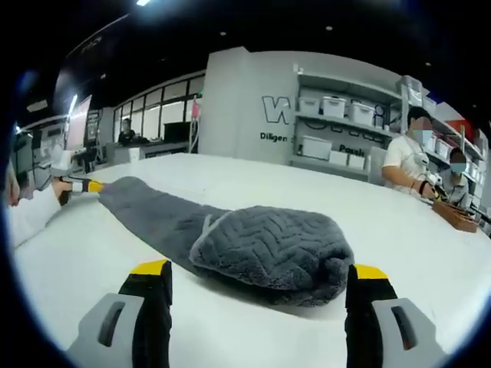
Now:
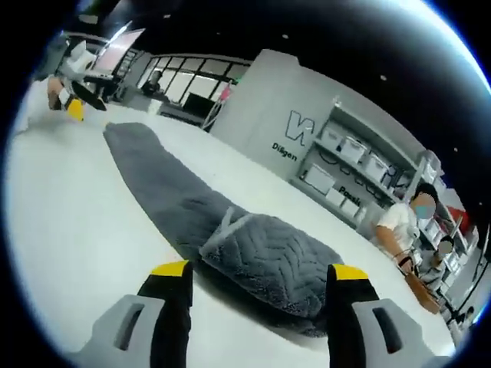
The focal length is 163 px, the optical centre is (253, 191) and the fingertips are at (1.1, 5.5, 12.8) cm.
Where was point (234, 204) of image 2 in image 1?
[220, 209]
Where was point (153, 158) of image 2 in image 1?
[143, 202]
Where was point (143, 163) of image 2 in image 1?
[136, 209]
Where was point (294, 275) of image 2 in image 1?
[273, 253]
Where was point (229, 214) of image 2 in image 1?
[207, 221]
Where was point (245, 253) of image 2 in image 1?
[220, 247]
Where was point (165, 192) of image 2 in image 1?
[160, 224]
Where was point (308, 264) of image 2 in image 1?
[291, 238]
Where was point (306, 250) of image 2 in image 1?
[287, 225]
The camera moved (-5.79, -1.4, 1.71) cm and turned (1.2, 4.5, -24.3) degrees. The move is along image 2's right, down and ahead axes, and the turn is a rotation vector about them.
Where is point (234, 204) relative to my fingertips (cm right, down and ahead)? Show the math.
Match in image 1: (220, 209)
Lens distortion: small
Without the rotation = (220, 209) rotated by (-1.2, -4.5, 24.3) degrees = (201, 195)
Shift in x = 201 - 234 = -33 px
Pixels from centre = 201 - 253 = -52 px
Depth = (focal length · move right - pixels from centre · move ahead) / shift = (163 · (-5.79) - (-52) · 1.71) / (-33) = (-943.77 - (-88.92)) / (-33) = -854.85 / (-33) = 25.9 cm
Right of the camera = (x - centre x) · depth / focal length = (234 - 253) · 25.9 / 163 = -3.0 cm
Down from the camera = (y - centre y) · depth / focal length = (204 - 191) · 25.9 / 163 = 2.1 cm
Offset = (right, down, depth) - fingertips = (-3.0, 2.1, 25.9) - (1.1, 5.5, 12.8) = (-4.1, -3.4, 13.1) cm
Would the fingertips close on that exact spot? no
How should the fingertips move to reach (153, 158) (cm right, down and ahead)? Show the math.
Match in image 1: (143, 202)
Lens distortion: too large to triangulate
Depth by eye ≈ 25.3 cm
Right of the camera ≈ -18.5 cm
Down from the camera ≈ -6.0 cm
Offset = (right, down, depth) - fingertips = (-18.5, -6.0, 25.3) - (1.1, 5.5, 12.8) = (-19.6, -11.5, 12.5) cm
Would the fingertips close on that exact spot? no
